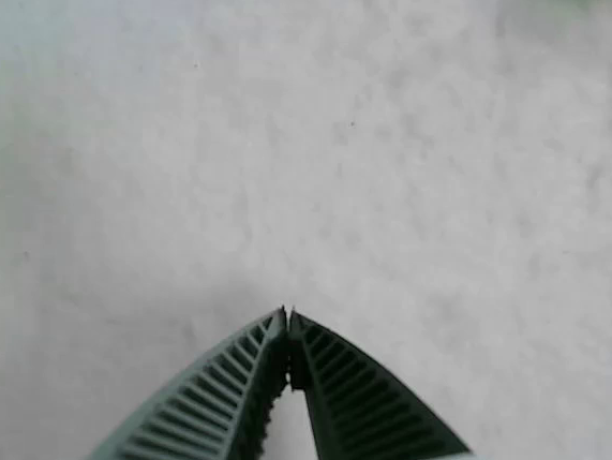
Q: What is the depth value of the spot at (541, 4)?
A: The camera is 16.2 cm from the spot at (541, 4).
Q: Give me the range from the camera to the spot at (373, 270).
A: It's 15.0 cm away.
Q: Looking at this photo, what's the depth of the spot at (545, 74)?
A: Its depth is about 15.7 cm.
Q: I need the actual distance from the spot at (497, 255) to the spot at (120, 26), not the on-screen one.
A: My estimate is 15.2 cm.
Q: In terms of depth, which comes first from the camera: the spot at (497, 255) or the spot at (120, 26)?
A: The spot at (497, 255) is closer.
